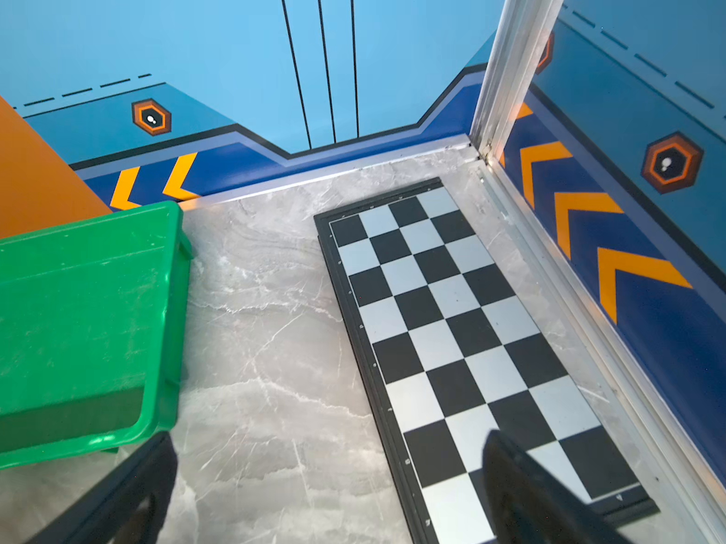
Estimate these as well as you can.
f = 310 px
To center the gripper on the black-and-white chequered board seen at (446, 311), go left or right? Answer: right
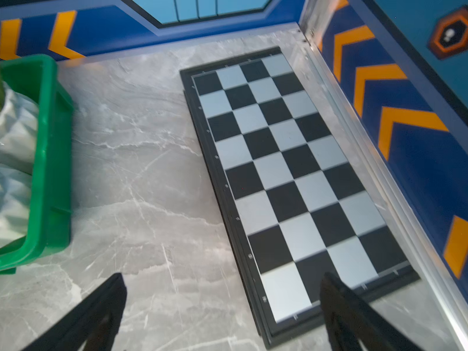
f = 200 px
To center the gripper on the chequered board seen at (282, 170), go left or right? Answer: right
